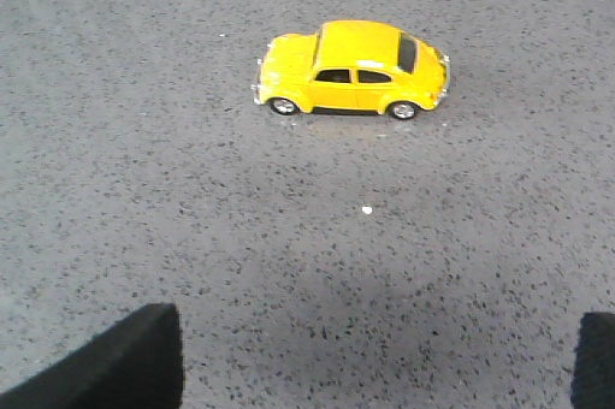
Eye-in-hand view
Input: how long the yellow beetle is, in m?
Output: 0.110
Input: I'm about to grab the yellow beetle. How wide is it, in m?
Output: 0.048
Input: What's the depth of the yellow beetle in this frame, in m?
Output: 0.312
